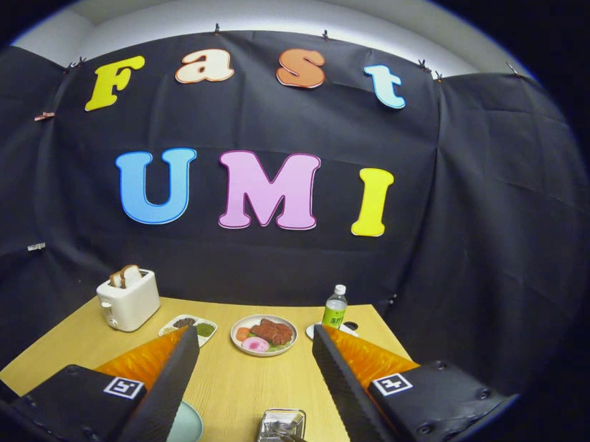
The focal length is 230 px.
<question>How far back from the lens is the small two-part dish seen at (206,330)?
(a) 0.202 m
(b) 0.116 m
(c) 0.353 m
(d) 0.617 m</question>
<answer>(d)</answer>
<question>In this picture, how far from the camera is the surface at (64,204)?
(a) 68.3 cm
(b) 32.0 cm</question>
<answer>(a)</answer>
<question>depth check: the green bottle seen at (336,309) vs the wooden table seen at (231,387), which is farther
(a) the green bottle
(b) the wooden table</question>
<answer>(a)</answer>
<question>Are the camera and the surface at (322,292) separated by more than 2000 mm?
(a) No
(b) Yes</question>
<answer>(a)</answer>
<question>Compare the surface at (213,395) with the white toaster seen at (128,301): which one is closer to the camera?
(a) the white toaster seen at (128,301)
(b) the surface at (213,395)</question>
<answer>(b)</answer>
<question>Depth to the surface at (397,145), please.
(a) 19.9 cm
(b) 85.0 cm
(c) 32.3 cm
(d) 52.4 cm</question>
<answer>(b)</answer>
